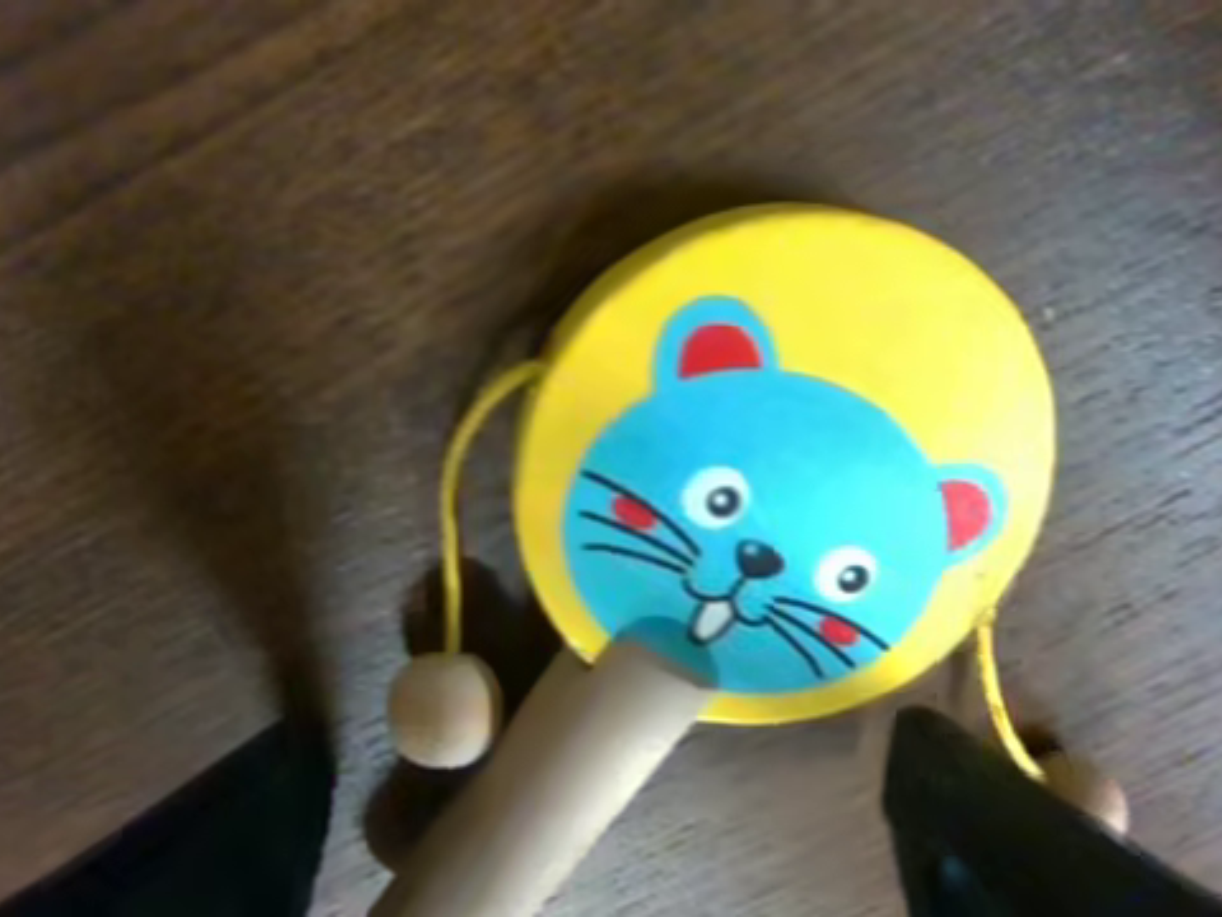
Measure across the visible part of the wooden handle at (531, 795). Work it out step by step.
Actual size ~ 1.4 cm
Endpoints: (486, 762), (595, 843)
Apparent size = sqrt((595 - 486)**2 + (843 - 762)**2) = 136 px
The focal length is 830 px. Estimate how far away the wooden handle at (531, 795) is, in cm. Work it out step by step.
Distance = focal length * actual size / apparent size = 830 * 1.4 / 136 = 8.5 cm
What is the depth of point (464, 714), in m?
0.085
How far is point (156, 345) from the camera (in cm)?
7.6
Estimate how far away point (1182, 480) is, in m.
0.089
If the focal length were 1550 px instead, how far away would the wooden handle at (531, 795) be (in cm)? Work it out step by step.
Distance = focal length * actual size / apparent size = 1550 * 1.4 / 136 = 16.0 cm
